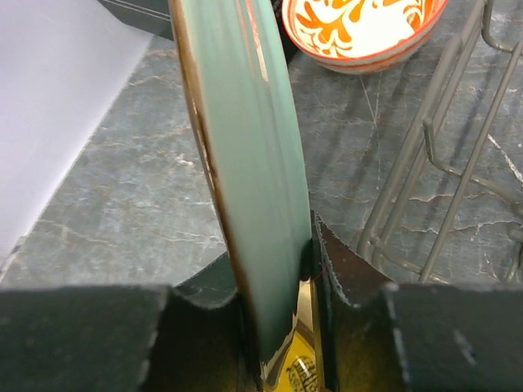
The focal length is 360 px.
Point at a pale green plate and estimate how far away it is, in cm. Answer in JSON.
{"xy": [232, 59], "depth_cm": 6.9}
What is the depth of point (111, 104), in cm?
38.7
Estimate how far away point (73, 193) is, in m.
0.36
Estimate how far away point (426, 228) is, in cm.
23.0
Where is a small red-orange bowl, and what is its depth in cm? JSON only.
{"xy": [362, 6], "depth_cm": 28.9}
